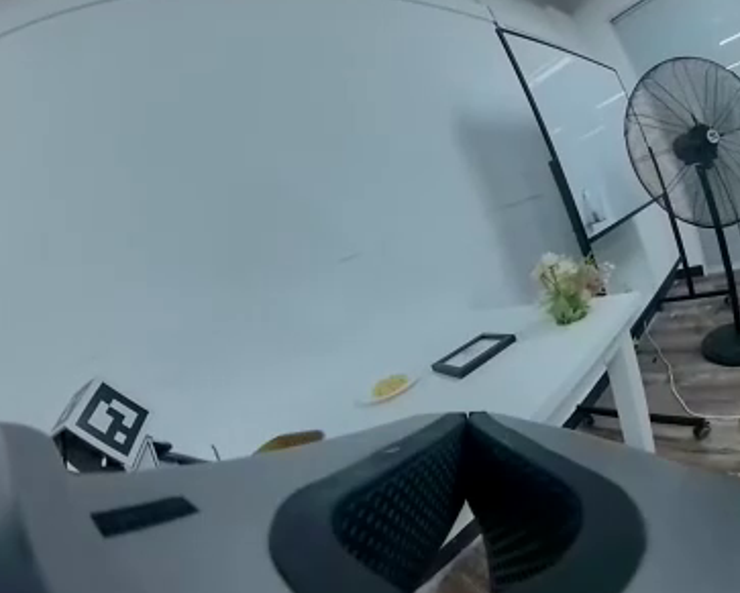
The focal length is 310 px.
Q1. Along the viewing direction, how far away is pixel (284, 119) in cm? Roughly is fine. Leave out the unit.
A1. 87

Q2. Which sits closer to the camera, pixel (288, 428) or pixel (492, 5), in this frame?
A2. pixel (288, 428)

Q3. How far is pixel (539, 62) from where the picture was taken in cm? Roughly is fine. Leave out the unit.
A3. 90

Q4. Where along the depth axis is pixel (626, 23), counting from the camera in cm? Roughly is fine. Leave out the unit.
A4. 131

Q5. Given pixel (641, 43) and pixel (249, 302), return the one closer to the camera.
A5. pixel (249, 302)

Q6. Say how far pixel (249, 302) is from pixel (288, 428). [cm] Roughly is fine. Leave out the unit.
A6. 32

